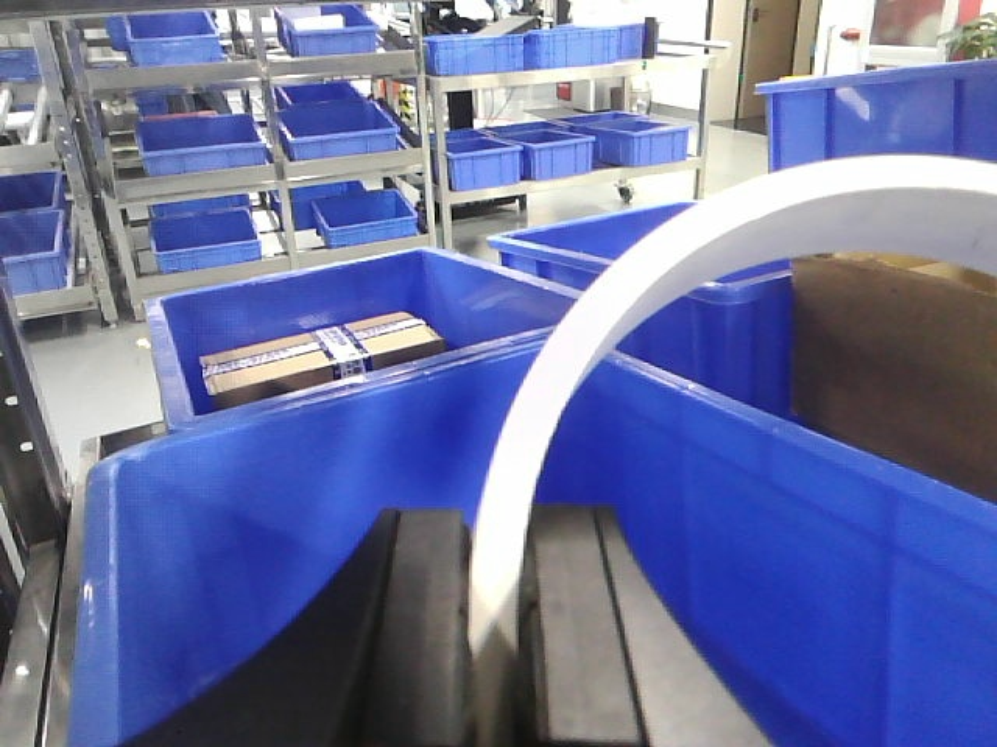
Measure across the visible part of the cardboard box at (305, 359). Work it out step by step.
True size: about 24.0 cm
Edges: (206, 383), (432, 329)
Size in pixels = sqrt((432 - 206)^2 + (383 - 329)^2) = 232 px
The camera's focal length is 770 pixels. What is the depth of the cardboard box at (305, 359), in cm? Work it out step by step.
Distance from the camera = focal length * true size / size in pixels = 770 * 24.0 / 232 = 79.7 cm
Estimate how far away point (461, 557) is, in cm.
9.8
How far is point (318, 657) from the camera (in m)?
0.077
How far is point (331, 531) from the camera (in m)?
0.501
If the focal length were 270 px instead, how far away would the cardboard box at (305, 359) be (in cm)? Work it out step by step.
Distance from the camera = focal length * true size / size in pixels = 270 * 24.0 / 232 = 27.9 cm
